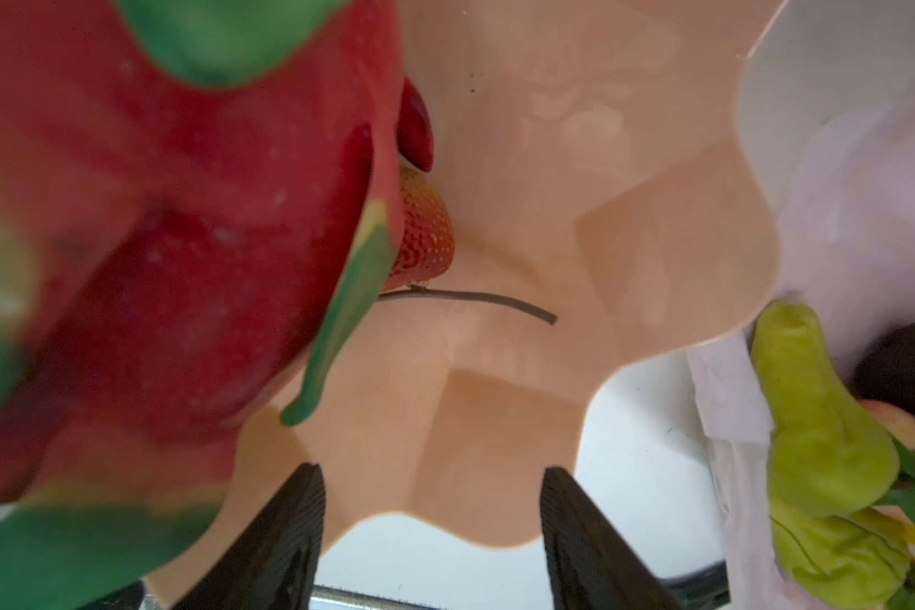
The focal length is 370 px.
> To put the red strawberry seen at (425, 254) where the pale pink plastic bag seen at (868, 224) is, should it go right or left in the photo?
a) left
b) right
b) right
> With respect to the camera, is the pale pink plastic bag seen at (868, 224) moved farther or closer when it's brought to the red strawberry seen at (425, 254)?
a) closer
b) farther
a) closer
